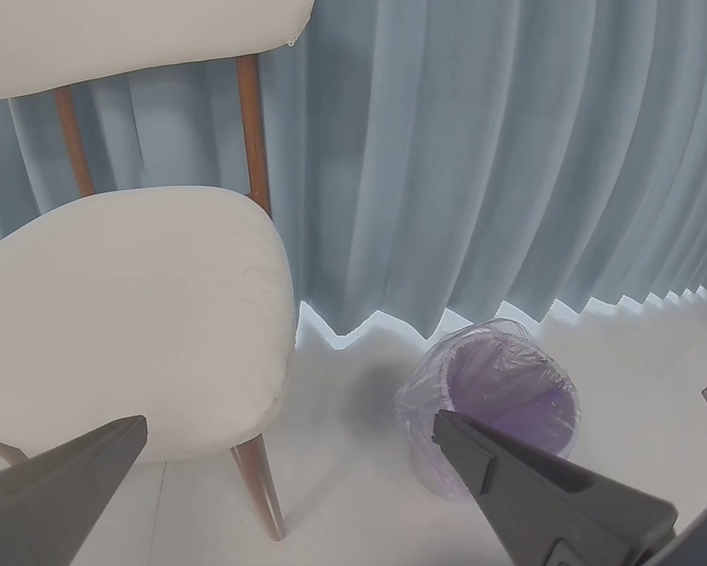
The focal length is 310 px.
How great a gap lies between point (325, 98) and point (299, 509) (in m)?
0.70

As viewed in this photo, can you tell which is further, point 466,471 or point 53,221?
point 53,221

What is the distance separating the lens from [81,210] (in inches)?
11.59

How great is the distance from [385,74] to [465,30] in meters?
0.16

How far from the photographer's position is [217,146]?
474 millimetres

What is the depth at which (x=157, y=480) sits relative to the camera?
42.6 centimetres

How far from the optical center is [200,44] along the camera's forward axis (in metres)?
0.28

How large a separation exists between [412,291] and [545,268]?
1.247 feet

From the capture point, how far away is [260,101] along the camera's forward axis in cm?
37.5

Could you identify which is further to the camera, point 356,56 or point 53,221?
point 356,56

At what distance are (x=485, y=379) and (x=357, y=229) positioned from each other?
340 millimetres

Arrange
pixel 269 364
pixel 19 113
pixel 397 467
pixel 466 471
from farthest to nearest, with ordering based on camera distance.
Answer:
pixel 397 467, pixel 19 113, pixel 269 364, pixel 466 471

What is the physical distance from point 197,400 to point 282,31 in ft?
1.14

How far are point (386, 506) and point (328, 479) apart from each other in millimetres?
114

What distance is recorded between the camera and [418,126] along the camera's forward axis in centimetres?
51.5

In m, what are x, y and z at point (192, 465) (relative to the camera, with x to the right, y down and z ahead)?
(-0.279, 0.344, 0.467)

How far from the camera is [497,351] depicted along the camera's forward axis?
49.3cm

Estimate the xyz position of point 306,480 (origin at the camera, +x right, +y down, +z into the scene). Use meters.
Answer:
(-0.071, 0.356, 0.497)

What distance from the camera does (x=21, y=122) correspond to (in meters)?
0.26

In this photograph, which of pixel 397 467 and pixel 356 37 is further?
pixel 397 467

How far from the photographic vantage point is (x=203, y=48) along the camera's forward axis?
0.941 ft

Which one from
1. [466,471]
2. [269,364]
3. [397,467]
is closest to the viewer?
[466,471]

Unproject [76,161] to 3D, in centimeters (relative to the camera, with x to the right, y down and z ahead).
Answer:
(-42.8, -19.4, 33.7)
